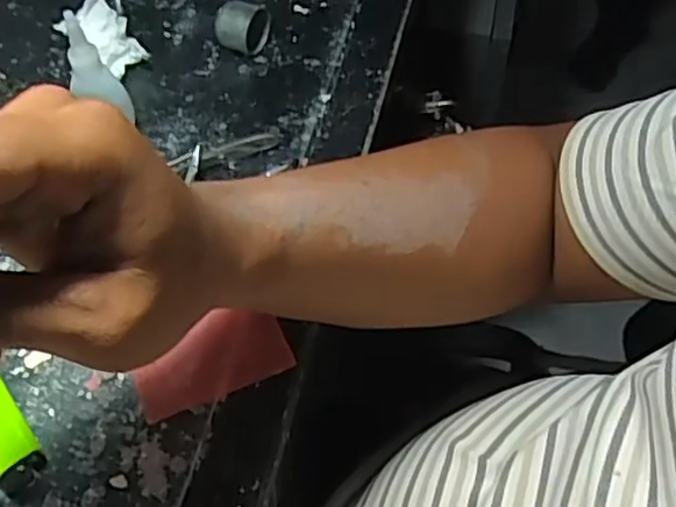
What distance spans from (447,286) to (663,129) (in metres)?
0.121

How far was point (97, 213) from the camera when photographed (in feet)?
0.659

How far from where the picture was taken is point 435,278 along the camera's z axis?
36.3 centimetres

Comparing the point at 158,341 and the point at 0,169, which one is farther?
the point at 158,341

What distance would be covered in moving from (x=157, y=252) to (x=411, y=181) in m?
0.164

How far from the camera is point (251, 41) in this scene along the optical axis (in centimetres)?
47.3

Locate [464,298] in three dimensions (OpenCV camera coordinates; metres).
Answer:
(0.063, 0.022, 0.390)

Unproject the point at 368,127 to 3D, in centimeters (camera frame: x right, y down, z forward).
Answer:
(1.7, -7.7, 44.7)

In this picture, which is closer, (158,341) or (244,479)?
(158,341)

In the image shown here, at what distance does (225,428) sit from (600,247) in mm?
203

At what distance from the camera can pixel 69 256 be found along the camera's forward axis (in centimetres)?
20.6

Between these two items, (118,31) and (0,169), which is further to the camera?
(118,31)

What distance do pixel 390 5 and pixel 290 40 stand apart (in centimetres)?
7.4

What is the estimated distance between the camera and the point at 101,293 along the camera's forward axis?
20.5 centimetres

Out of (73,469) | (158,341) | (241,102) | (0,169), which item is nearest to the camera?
(0,169)

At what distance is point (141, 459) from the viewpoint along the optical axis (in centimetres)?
33.3

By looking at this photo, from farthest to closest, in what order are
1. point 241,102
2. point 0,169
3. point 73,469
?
point 241,102 > point 73,469 > point 0,169

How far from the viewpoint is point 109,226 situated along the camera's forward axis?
0.668 ft

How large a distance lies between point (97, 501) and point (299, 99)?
0.852ft

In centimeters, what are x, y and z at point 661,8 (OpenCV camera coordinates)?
(57.4, -44.3, 137.7)

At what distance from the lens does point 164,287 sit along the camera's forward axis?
22.0cm

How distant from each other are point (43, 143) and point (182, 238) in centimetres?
5.7

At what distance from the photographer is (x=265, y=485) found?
33.0cm
